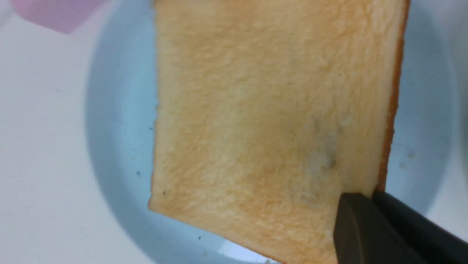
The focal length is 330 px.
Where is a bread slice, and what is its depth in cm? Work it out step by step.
Location: (271, 121)
Endpoints: (155, 127), (392, 133)
Size in pixels = sqrt((392 - 155)^2 + (133 - 127)^2) = 237 px
Physical size ≈ 10.3 cm
Distance = focal length * physical size / size in pixels = 330 * 10.3 / 237 = 14.3 cm
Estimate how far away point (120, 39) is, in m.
0.184
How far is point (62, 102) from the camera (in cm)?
20.5
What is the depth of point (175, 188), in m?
0.158
